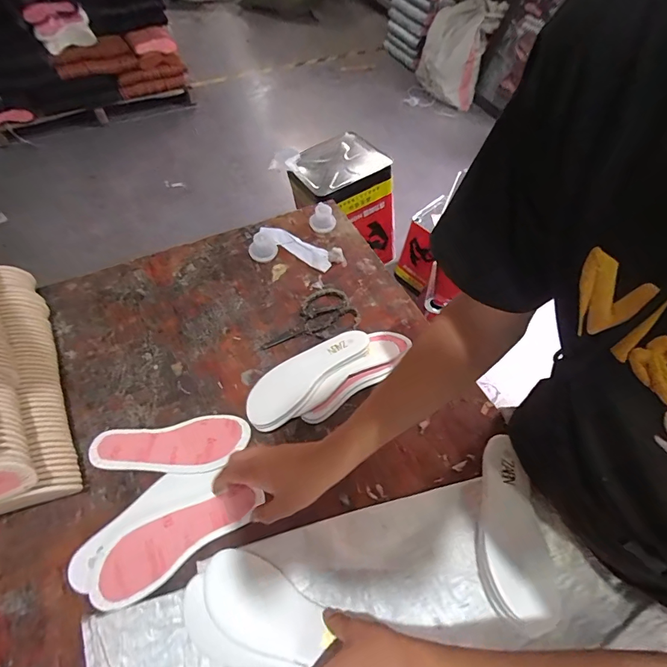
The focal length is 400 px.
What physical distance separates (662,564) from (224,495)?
469 mm

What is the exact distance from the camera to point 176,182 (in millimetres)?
2021

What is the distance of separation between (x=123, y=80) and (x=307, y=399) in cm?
253.3

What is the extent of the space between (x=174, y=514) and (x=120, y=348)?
288mm

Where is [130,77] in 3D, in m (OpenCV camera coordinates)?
(-1.180, -1.488, 2.212)

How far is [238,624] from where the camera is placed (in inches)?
18.51

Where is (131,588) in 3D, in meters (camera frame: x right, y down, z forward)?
(-0.240, 0.300, 0.470)

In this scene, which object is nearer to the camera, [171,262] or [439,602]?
[439,602]

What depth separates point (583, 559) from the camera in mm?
525

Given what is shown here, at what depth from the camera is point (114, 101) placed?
224.0 cm

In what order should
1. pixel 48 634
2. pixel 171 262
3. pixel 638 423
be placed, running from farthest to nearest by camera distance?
pixel 171 262 → pixel 48 634 → pixel 638 423

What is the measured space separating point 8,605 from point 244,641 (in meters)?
0.280

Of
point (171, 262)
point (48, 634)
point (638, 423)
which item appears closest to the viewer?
point (638, 423)

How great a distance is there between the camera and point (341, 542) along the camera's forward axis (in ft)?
1.715

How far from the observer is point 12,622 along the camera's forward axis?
1.485 feet

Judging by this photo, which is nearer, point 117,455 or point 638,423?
point 638,423

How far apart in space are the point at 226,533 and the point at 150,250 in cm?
178.2

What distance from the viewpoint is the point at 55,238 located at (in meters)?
1.645

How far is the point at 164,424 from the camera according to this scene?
1.915 ft

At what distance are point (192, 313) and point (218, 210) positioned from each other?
5.119 feet

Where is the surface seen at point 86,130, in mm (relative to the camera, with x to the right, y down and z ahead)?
(-1432, -1178, 2202)

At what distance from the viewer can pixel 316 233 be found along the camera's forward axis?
0.820 m

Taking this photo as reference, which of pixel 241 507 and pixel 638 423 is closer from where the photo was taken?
pixel 638 423
